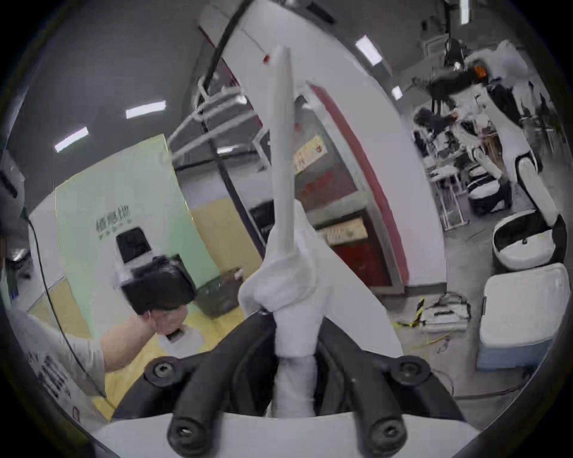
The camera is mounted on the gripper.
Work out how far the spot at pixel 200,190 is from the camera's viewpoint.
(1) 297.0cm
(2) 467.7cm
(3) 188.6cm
(2)

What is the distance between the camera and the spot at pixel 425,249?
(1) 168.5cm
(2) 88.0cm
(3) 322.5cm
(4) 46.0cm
(2)

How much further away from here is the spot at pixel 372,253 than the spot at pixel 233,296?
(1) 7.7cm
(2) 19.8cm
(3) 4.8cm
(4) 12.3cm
(2)

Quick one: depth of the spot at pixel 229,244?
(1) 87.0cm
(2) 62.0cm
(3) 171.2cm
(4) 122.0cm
(4)

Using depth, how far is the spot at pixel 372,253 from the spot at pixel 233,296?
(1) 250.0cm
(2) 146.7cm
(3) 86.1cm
(3)

